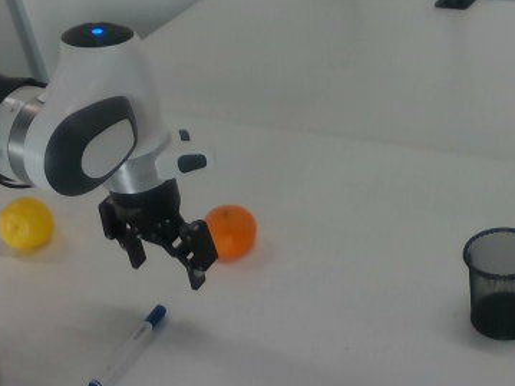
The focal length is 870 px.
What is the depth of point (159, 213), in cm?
97.8
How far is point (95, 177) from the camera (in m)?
0.837
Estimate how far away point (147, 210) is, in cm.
96.8
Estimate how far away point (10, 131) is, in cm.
81.8
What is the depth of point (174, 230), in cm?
100.1
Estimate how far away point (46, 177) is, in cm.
81.1
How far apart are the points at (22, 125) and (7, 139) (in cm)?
2.1
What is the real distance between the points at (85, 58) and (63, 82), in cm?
3.1
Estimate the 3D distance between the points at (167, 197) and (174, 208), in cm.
2.2
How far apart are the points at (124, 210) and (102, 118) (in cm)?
16.9
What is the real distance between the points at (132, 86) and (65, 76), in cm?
6.8
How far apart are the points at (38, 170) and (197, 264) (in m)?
0.260
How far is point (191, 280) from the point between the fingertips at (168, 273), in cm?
5.2
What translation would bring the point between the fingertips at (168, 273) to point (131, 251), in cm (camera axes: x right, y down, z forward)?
-4.5, -2.7, -0.7
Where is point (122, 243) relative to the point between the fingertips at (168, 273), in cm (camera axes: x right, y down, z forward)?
-5.3, -3.9, -1.7
